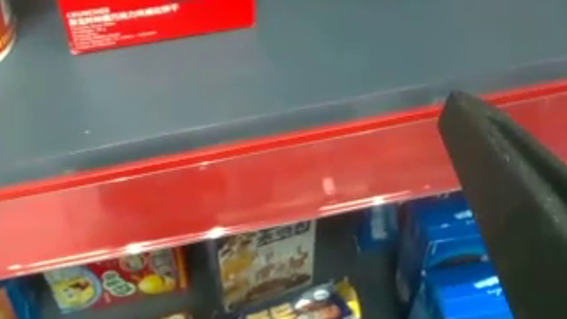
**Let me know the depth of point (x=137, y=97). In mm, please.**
It's 254 millimetres away.

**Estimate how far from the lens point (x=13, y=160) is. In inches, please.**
It's 8.8 inches away.

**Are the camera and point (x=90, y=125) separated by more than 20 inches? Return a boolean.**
False

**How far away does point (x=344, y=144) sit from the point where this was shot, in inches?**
Roughly 10.1 inches.

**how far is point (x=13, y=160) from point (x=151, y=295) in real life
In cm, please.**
About 42.0 centimetres.

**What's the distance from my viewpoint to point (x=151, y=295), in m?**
It's about 0.615 metres away.

